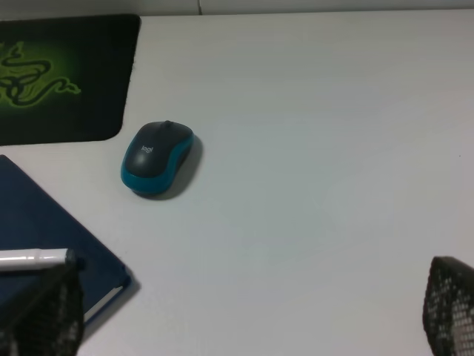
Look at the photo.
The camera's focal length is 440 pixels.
A scan reads the image's pixels row by row starting from the bottom. Which does it reach first, the notebook seen at (37, 231) or the mouse seen at (157, 156)?
1) the notebook
2) the mouse
-> 1
Would swinging the camera right bring the notebook seen at (37, 231) closer to the middle of the image?
1) no
2) yes
-> 1
If the robot grabbed at the view's centre and missed the notebook seen at (37, 231), which way should the next attempt move, left or right?
1) left
2) right
-> 1
When the gripper slides sideways to push the mouse seen at (157, 156), which side of the gripper trails, right or left, from the camera's view?
1) right
2) left
-> 1
Would tapping the mouse seen at (157, 156) from the right move it closer to the middle of the image?
1) yes
2) no
-> 2
